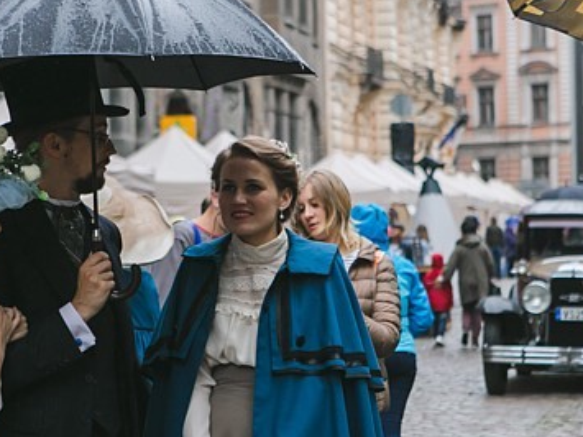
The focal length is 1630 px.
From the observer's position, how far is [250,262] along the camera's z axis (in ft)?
16.1

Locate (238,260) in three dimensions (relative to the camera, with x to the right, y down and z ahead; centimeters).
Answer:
(-16, 13, 494)

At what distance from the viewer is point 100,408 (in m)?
4.71

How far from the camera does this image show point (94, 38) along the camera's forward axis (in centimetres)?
455

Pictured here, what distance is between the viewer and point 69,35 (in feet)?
14.9

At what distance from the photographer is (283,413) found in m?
4.71

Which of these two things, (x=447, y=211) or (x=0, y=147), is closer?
(x=0, y=147)

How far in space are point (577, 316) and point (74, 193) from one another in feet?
42.3

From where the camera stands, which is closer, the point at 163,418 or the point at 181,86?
the point at 163,418

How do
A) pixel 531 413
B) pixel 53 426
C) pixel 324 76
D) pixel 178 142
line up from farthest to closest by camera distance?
pixel 324 76
pixel 178 142
pixel 531 413
pixel 53 426

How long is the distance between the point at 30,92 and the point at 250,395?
115 centimetres

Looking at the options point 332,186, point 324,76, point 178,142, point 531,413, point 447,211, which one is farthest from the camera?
point 324,76

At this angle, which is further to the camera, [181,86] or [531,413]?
[531,413]

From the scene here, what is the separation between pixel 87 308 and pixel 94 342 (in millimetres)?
104

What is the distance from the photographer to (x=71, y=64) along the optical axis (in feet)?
16.5

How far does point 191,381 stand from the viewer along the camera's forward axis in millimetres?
4797

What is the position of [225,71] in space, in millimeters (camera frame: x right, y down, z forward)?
(-229, -512, 5691)

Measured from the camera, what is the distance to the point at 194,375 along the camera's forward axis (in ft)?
15.8

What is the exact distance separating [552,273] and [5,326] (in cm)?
1354

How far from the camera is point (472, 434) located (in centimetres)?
1412

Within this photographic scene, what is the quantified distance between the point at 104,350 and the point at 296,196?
782 millimetres

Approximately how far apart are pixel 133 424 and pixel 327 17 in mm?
45041

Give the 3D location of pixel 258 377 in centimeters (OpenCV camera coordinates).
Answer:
(-10, 46, 475)
